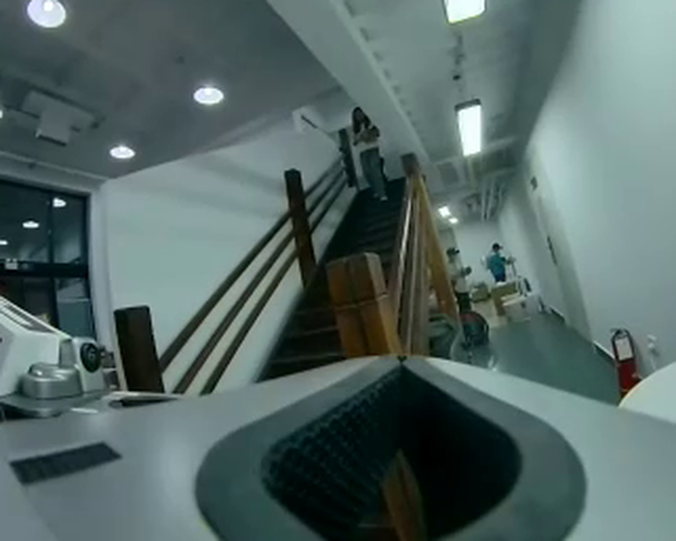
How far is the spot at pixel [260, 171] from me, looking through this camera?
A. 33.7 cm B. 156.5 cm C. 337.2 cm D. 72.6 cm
C. 337.2 cm

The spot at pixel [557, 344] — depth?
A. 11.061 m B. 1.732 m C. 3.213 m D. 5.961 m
C. 3.213 m

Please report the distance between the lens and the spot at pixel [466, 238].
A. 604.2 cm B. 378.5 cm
A. 604.2 cm

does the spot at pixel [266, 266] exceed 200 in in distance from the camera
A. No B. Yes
A. No

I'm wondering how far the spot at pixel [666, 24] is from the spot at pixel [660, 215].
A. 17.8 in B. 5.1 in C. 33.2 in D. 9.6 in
C. 33.2 in

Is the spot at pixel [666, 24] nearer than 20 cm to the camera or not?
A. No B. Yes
A. No

